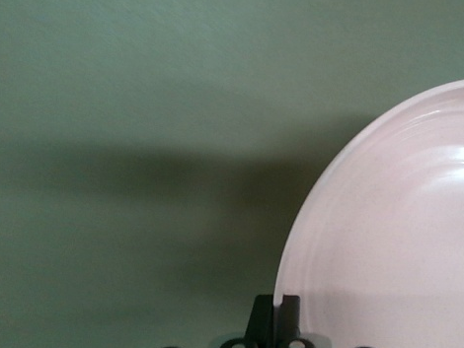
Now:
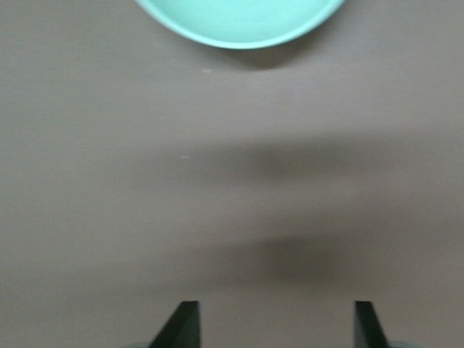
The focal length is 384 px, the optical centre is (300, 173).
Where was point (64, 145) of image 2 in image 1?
out of view
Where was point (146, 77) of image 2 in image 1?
out of view
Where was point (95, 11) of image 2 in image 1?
out of view
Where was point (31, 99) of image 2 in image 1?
out of view
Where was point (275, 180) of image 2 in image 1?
out of view
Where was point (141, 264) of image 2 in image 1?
out of view
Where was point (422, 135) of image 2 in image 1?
out of view
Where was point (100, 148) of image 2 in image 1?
out of view
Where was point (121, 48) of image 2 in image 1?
out of view
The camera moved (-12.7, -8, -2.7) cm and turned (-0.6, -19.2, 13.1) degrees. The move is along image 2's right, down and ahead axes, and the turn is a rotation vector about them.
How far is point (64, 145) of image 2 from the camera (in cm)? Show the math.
Same point in image 1: out of view, so can't triangulate
Depth ~ 26.2 cm
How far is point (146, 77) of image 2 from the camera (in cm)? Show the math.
Same point in image 1: out of view, so can't triangulate
Depth ~ 25.5 cm
